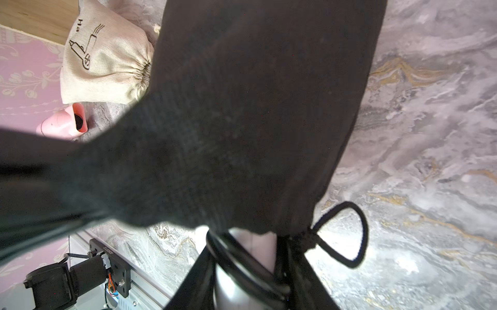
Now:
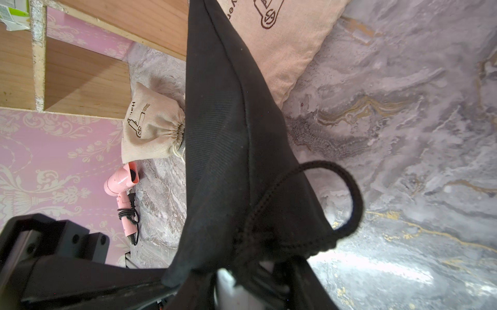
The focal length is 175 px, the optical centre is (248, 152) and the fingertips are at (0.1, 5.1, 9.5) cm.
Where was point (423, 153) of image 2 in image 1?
[450, 135]
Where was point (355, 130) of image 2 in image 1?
[374, 99]
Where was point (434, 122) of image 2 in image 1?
[473, 100]
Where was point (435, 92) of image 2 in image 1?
[484, 64]
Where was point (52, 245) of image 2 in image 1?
out of view
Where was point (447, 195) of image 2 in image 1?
[464, 184]
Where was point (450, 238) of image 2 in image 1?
[453, 229]
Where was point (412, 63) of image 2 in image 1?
[467, 22]
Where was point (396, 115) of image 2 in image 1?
[429, 87]
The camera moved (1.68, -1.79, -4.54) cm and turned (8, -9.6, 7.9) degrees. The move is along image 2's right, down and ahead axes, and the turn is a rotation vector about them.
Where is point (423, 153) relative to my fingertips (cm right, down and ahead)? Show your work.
Match in image 1: (450, 135)
Lens distortion: small
With the camera's turn undone = (450, 135) rotated by (-8, 9.6, -7.9) degrees = (527, 122)
Parallax in x = 527 - 423 = 104 px
Pixels from centre = 527 - 248 = 279 px
Depth = (focal length × move right - pixels from centre × move ahead) / parallax = (175 × 1.68 - 279 × (-4.54)) / 104 = (294 - (-1266.66)) / 104 = 1560.66 / 104 = 15.0 cm
Right of the camera = (x - centre x) × depth / focal length = (423 - 248) × 15.0 / 175 = 15.0 cm
Down from the camera = (y - centre y) × depth / focal length = (153 - 152) × 15.0 / 175 = 0.1 cm
Offset = (right, down, depth) - fingertips = (15.0, 0.1, 15.0) - (0.1, 5.1, 9.5) = (14.9, -5.0, 5.5) cm
Between the fingers? no
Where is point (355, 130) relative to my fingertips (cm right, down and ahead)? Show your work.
Match in image 1: (374, 99)
Lens distortion: small
With the camera's turn undone = (374, 99) rotated by (-8, 9.6, -7.9) degrees = (410, 99)
Parallax in x = 410 - 355 = 55 px
Pixels from centre = 410 - 248 = 162 px
Depth = (focal length × move right - pixels from centre × move ahead) / parallax = (175 × 1.68 - 162 × (-4.54)) / 55 = (294 - (-735.48)) / 55 = 1029.48 / 55 = 18.7 cm
Right of the camera ≈ 11.4 cm
Down from the camera ≈ -2.2 cm
Offset = (right, down, depth) - fingertips = (11.4, -2.2, 18.7) - (0.1, 5.1, 9.5) = (11.3, -7.3, 9.2) cm
Between the fingers? no
